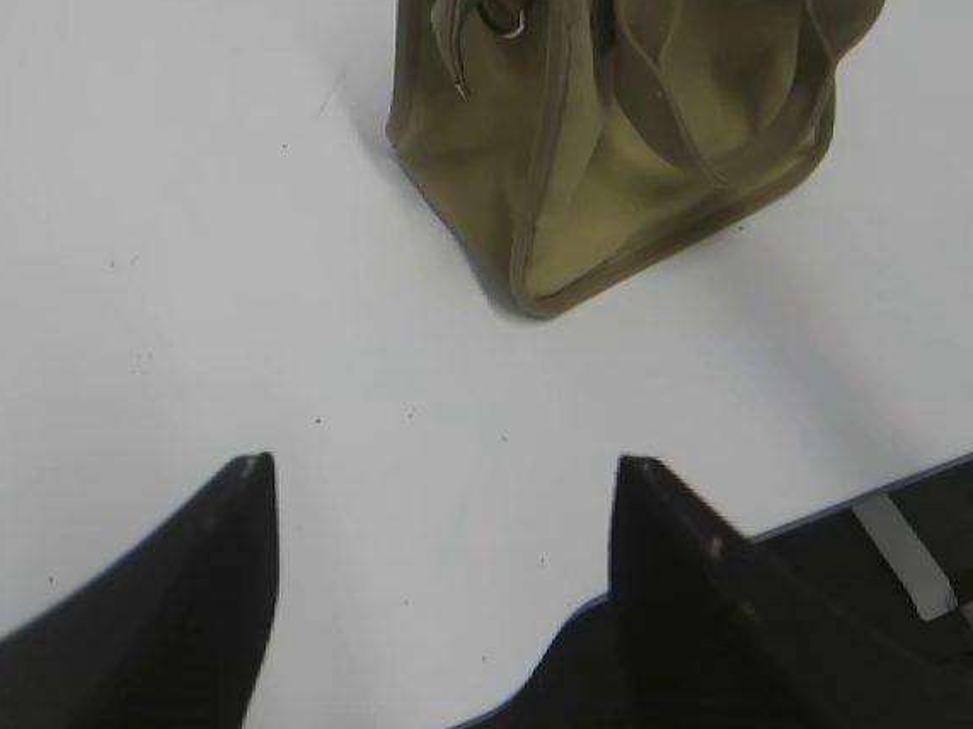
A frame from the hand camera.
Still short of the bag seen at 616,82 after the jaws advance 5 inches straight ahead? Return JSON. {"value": true}
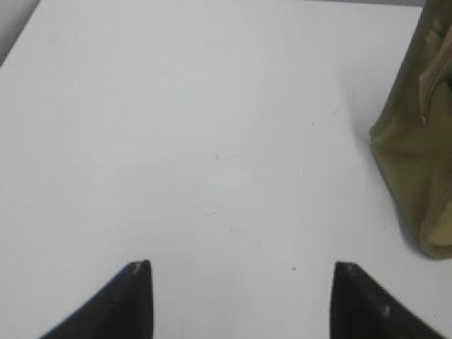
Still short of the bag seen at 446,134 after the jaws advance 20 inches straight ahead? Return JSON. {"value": false}
